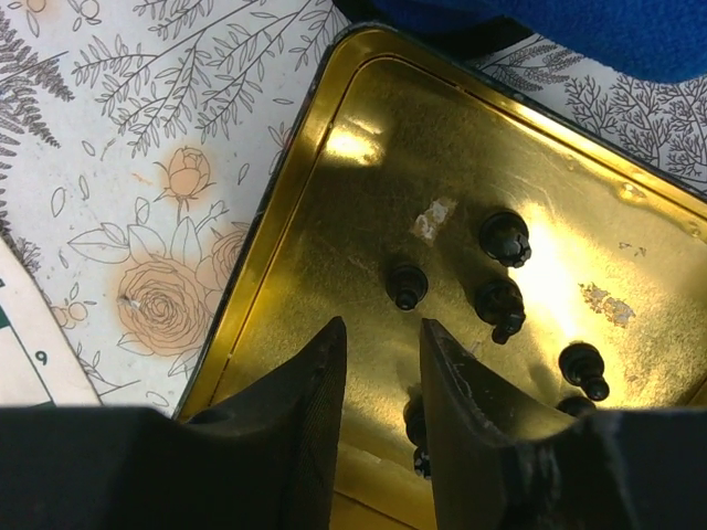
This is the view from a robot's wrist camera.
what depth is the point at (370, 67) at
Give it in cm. 16.3 centimeters
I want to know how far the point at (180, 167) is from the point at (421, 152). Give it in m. 0.091 meters
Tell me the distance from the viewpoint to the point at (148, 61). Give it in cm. 17.8 centimeters
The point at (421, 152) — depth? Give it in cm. 16.8 centimeters
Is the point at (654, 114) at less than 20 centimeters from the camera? yes
